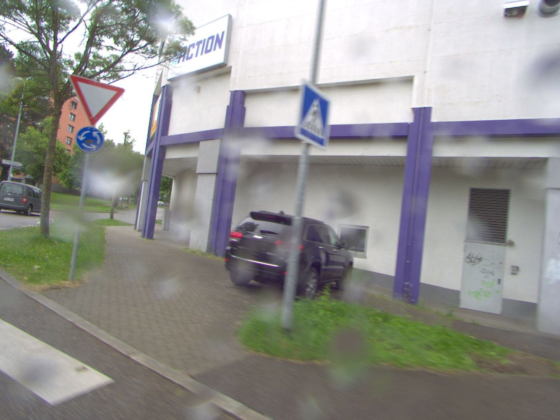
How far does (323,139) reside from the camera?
4857mm

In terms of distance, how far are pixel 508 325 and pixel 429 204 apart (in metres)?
4.36

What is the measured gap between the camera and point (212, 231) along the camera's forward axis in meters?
13.3

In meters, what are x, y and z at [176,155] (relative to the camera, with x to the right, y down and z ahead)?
(-4.71, -2.38, 16.00)

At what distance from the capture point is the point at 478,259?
1102 centimetres

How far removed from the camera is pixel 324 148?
16.0 ft

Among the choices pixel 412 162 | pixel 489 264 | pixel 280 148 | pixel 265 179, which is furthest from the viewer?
pixel 265 179

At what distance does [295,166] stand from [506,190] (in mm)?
7632

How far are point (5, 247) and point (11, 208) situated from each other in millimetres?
15521

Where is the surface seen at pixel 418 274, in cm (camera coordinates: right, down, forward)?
(397, 178, 977)

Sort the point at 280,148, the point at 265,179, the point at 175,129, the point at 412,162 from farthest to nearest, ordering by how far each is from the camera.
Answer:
the point at 175,129 → the point at 265,179 → the point at 280,148 → the point at 412,162

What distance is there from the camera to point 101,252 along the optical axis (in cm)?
931

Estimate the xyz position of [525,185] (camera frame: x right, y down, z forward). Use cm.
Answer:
(776, -75, 1070)

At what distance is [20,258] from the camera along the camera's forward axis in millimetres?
6894

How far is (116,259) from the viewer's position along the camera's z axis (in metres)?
8.97

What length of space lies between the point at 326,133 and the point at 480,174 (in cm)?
880

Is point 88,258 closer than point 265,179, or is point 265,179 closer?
point 88,258

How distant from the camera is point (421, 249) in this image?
9.81 metres

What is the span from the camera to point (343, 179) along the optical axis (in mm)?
13424

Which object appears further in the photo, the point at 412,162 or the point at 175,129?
the point at 175,129

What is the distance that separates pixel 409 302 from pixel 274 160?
7.53 metres

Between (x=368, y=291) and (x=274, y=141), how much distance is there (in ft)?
20.1

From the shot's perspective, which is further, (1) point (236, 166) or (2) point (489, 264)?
(1) point (236, 166)
